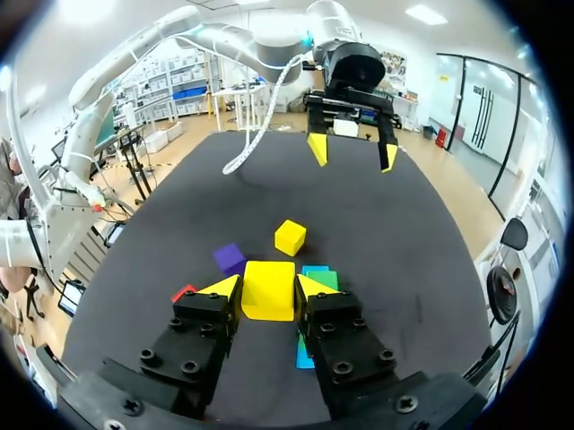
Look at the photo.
Operator: The spot at pixel (189, 287) or the spot at pixel (412, 132): which one is nearer the camera?
(A) the spot at pixel (412, 132)
(B) the spot at pixel (189, 287)
Robot: (B) the spot at pixel (189, 287)
Operator: Is it more than 6 in from the camera to the spot at pixel (268, 269)?
(A) Yes
(B) No
Robot: (B) No
Operator: How far is the spot at pixel (238, 191) from me, looking through this camera?
(A) 13.9 in
(B) 29.1 in
Robot: (A) 13.9 in
Operator: which of the spot at pixel (351, 162) and the spot at pixel (189, 70) does the camera see from farther away
(A) the spot at pixel (351, 162)
(B) the spot at pixel (189, 70)
Robot: (B) the spot at pixel (189, 70)
Operator: distance from the spot at pixel (238, 191) to the spot at pixel (351, 162)?
(A) 11.1 in
(B) 2.1 in
(C) 3.6 in
(D) 6.4 in
Robot: (A) 11.1 in
